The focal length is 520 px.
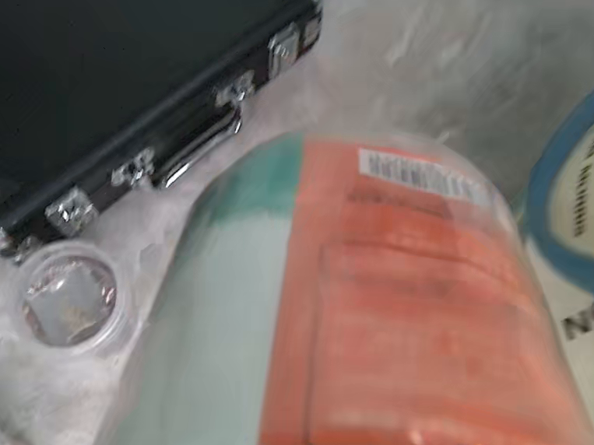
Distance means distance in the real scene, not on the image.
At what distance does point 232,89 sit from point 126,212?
0.389 ft

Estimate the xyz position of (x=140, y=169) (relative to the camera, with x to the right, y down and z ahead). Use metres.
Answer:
(-0.110, -0.034, 0.387)

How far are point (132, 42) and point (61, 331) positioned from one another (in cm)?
19.5

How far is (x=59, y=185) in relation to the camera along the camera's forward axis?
35.3cm

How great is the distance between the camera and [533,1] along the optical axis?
0.49 m

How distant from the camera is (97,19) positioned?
0.40 metres

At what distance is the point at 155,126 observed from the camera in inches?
14.77

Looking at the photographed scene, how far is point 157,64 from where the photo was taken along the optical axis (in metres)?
0.38

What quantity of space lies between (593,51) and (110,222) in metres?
0.45

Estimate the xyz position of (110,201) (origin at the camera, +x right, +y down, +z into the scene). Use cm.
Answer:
(-13.5, -1.3, 39.5)

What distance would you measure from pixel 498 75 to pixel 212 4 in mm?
251

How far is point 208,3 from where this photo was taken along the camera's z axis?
1.322 feet

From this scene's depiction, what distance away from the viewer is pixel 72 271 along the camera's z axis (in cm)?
33.3

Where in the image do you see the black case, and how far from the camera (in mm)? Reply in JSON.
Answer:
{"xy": [80, 50], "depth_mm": 387}

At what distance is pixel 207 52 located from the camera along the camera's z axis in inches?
15.27
